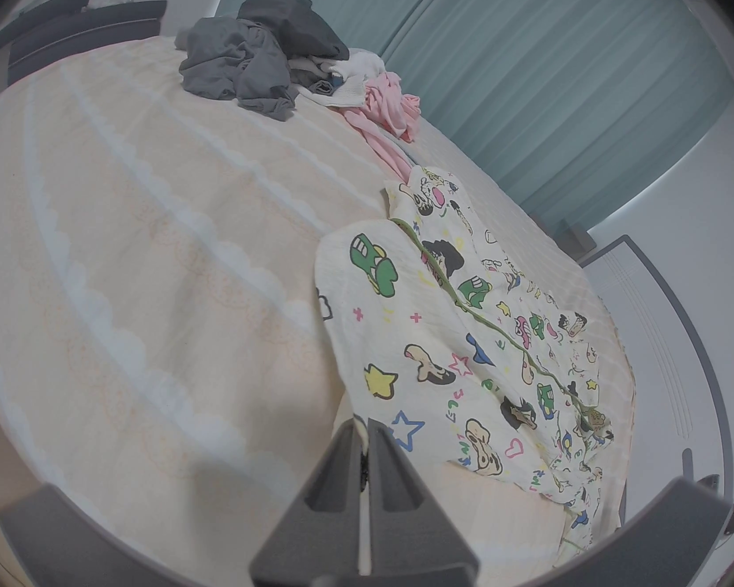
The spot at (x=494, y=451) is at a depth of 14 cm.
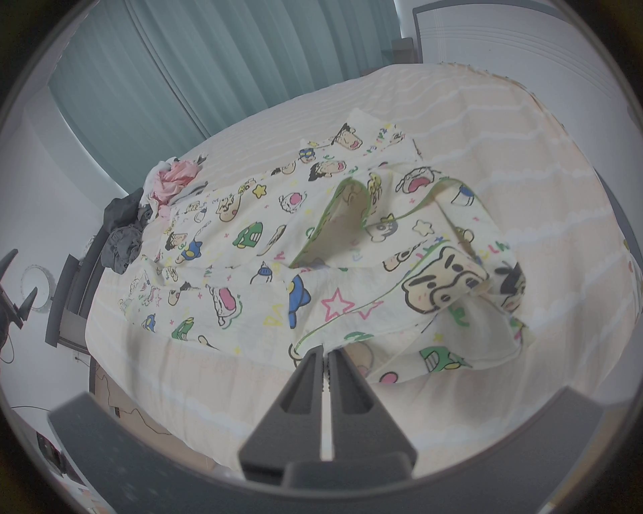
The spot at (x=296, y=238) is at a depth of 19 cm.
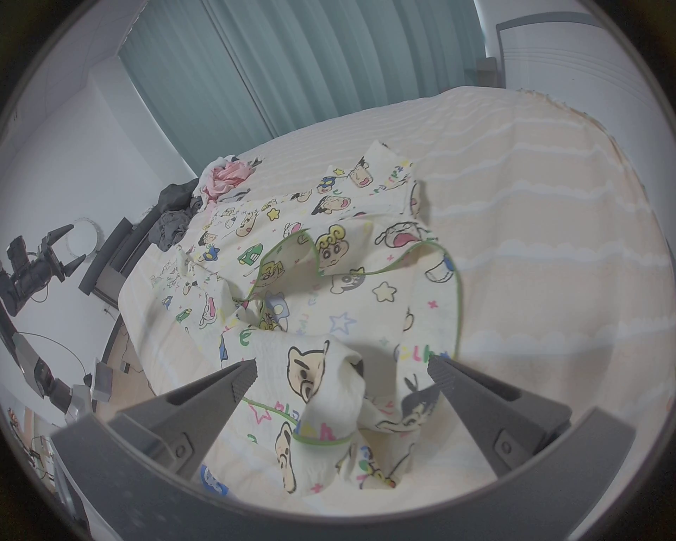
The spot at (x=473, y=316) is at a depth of 11 cm.
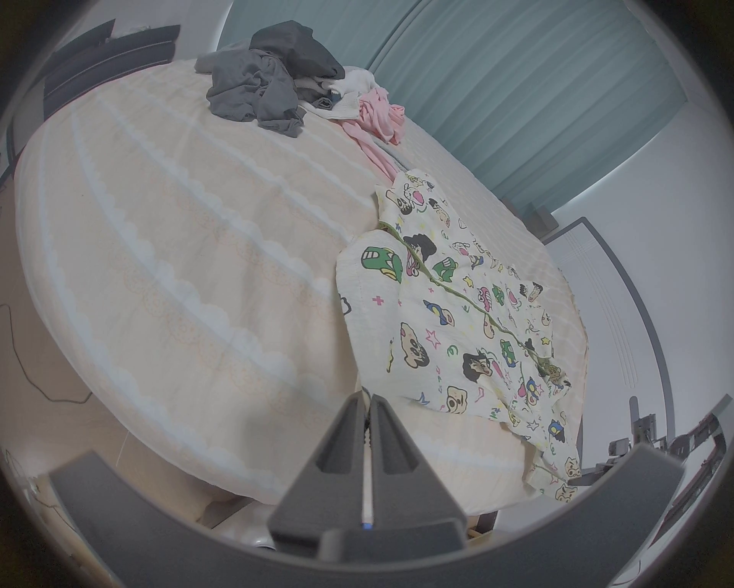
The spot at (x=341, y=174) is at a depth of 27 cm.
